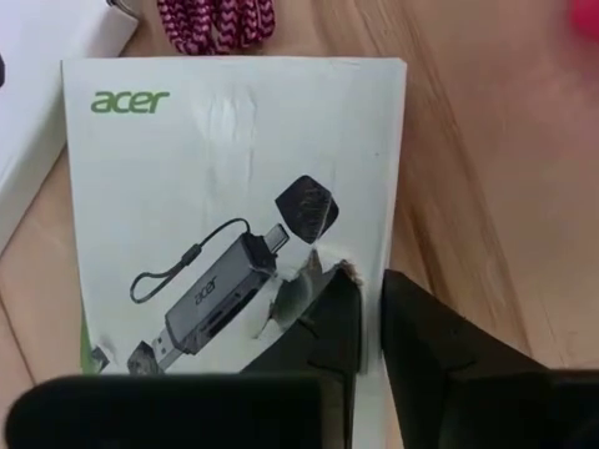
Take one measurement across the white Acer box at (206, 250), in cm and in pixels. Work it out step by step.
Physical size ~ 8.0 cm
Opposite edges: (78, 249), (388, 253)
Size in pixels = sqrt((388 - 78)**2 + (253 - 249)**2) = 310 px
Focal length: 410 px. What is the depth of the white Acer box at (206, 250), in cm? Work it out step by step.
Depth = focal length * physical size / size in pixels = 410 * 8.0 / 310 = 10.6 cm
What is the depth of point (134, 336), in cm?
10.5
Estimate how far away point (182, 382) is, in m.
0.04
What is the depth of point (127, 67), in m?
0.10
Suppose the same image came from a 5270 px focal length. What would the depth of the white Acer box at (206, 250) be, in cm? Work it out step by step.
Depth = focal length * physical size / size in pixels = 5270 * 8.0 / 310 = 136.0 cm
